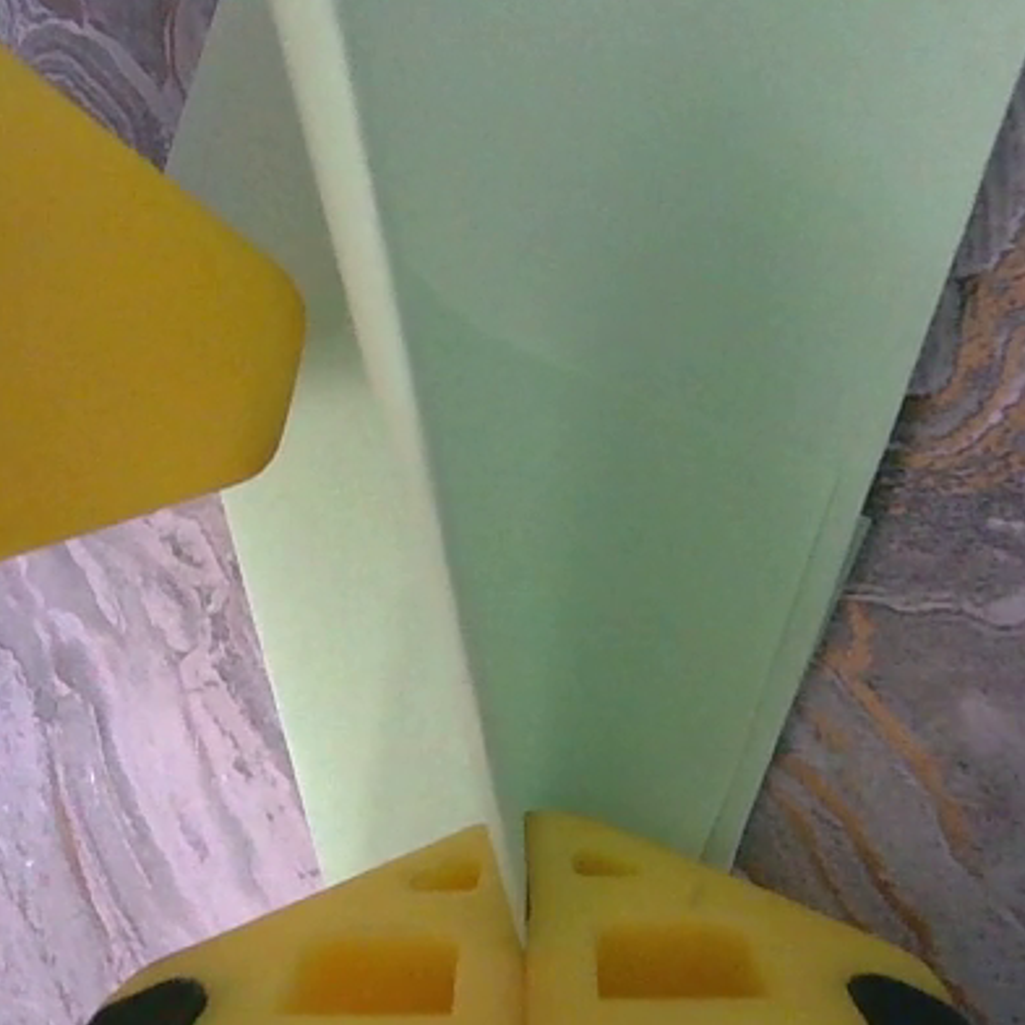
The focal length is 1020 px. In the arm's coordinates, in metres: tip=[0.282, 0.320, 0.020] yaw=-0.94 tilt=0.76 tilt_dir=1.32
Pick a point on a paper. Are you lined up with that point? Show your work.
Paper: at (671, 249)
Going straight down, the gripper lands at: (549, 860)
Gap right in the image ≈ 0.017 m
Gap up in the image ≈ 0.056 m
Image right, in the arm's axes = (cos(yaw), sin(yaw)) = (cos(-0.94), sin(-0.94)) = (0.590, -0.808)
Image up, in the arm's axes = (-sin(yaw), cos(yaw)) = (0.808, 0.590)
Move = gap right × image right + gap up × image up = 0.017 × (0.590, -0.808) + 0.056 × (0.808, 0.590) = (0.055, 0.019) m
New position = tip + move = (0.282, 0.320) + (0.055, 0.019) = (0.337, 0.339) m
Length of the move = √(0.055² + 0.019²) = 0.058 m
Lined up (within 0.02 m)? 0.058 ≥ 0.02, so no
